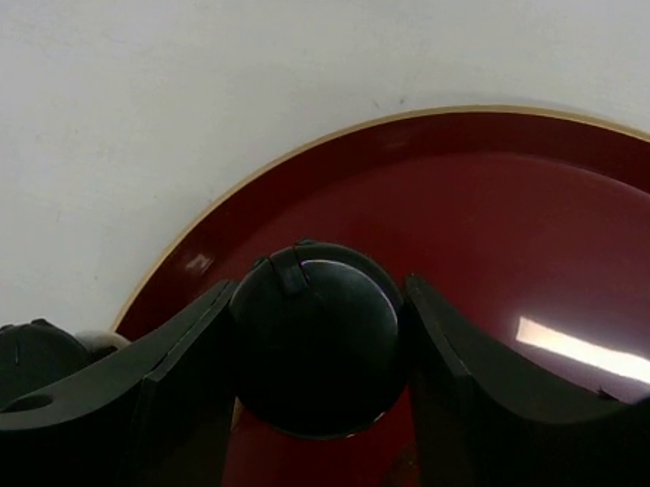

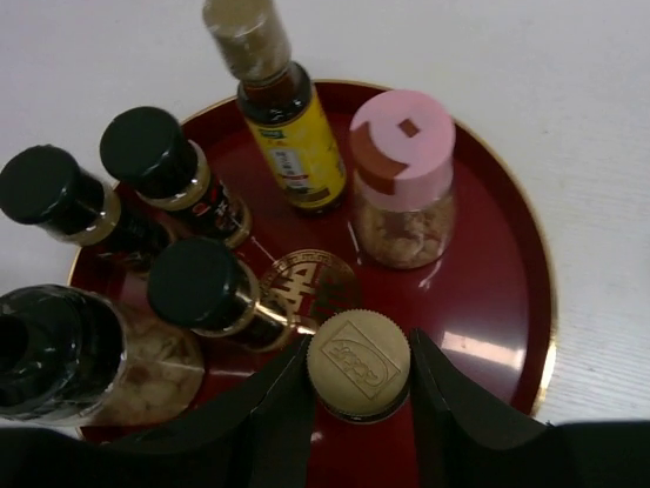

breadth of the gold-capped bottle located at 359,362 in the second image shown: 2.6 centimetres.
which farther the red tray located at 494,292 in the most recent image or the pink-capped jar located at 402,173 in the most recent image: The red tray.
